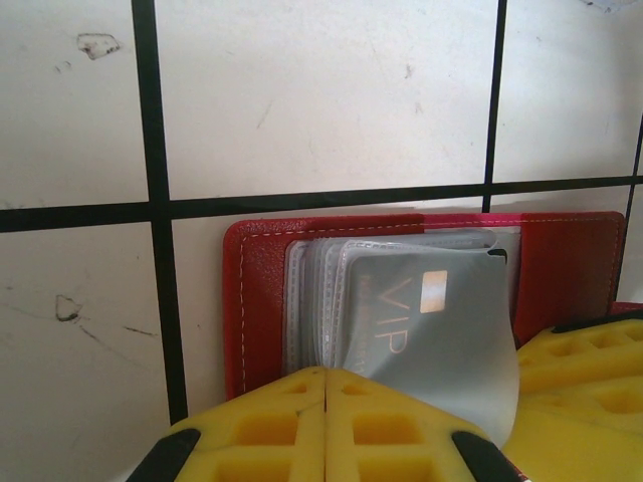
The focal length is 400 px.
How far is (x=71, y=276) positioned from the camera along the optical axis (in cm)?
7.4

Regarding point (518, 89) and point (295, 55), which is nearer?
point (295, 55)

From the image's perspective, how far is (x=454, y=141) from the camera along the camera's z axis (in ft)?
0.384

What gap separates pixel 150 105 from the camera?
7.5cm

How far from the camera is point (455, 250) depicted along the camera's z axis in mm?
106

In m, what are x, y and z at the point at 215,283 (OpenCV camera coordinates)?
(-0.023, 0.009, 0.088)

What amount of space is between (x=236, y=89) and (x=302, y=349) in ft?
0.198

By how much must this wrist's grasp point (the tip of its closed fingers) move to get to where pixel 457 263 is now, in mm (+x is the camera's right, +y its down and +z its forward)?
(36, -29, 13)

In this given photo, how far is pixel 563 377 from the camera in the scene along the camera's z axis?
117 mm

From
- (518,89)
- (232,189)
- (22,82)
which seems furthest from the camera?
(518,89)

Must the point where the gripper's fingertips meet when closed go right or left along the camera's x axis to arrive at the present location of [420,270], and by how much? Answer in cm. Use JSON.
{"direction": "right", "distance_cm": 2.4}

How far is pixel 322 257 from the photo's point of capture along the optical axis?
0.090m

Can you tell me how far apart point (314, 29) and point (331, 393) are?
0.078 meters

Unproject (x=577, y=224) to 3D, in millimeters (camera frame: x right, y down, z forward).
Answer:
(94, -7, 144)

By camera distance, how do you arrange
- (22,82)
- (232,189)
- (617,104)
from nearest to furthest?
(22,82)
(232,189)
(617,104)

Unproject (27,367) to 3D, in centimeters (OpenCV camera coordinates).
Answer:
(-5.4, 2.3, 7.3)

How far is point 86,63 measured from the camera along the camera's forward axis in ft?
0.227

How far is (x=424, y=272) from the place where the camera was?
0.101 meters

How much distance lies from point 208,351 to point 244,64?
2.50 inches

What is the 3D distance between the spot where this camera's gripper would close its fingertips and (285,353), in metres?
0.012

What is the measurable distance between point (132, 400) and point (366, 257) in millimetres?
60

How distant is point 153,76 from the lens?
75 millimetres

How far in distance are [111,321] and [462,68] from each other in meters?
0.111

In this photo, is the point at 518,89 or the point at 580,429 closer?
the point at 580,429

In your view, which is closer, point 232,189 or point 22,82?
point 22,82

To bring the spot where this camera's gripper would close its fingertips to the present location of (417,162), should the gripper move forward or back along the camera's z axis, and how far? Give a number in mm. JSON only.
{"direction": "forward", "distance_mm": 18}

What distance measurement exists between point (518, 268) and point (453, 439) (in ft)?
0.294
